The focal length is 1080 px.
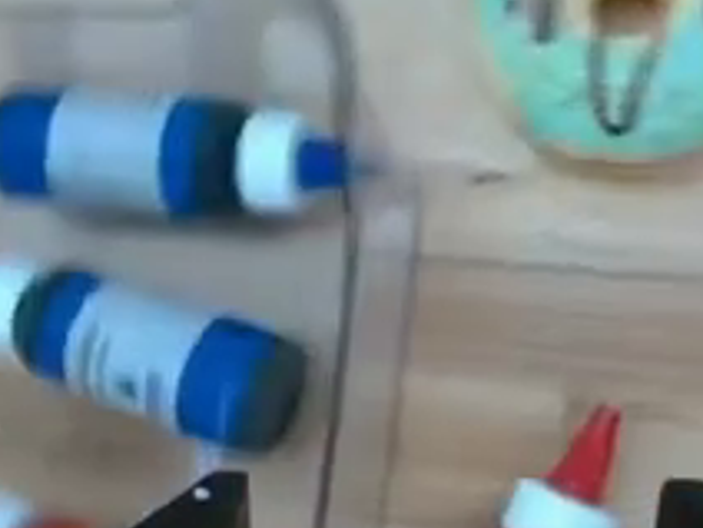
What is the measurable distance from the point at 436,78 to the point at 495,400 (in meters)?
0.098

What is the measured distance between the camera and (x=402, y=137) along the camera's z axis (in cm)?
32.7

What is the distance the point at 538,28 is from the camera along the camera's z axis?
289mm

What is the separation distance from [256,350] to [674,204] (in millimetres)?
124

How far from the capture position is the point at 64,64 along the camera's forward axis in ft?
1.196

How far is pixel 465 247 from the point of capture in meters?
0.316

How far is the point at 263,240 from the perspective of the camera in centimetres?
33.4

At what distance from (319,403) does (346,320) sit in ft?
0.086

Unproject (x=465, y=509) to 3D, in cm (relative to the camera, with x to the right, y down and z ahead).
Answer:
(3.3, 7.1, 30.4)

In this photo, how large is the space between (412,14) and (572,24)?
2.41 inches

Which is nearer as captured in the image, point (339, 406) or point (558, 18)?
point (558, 18)

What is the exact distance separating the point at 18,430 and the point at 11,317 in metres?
0.051

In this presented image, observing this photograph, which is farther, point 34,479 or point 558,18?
point 34,479

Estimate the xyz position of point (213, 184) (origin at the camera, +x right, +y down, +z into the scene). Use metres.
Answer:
(-0.039, -0.022, 0.305)

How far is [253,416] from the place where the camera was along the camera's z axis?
0.291m

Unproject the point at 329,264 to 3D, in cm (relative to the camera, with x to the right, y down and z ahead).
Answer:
(-0.7, 0.0, 32.7)

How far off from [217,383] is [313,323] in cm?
4.7

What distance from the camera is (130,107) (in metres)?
0.311

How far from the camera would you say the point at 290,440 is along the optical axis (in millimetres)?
321

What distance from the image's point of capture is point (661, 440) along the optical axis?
0.959 feet
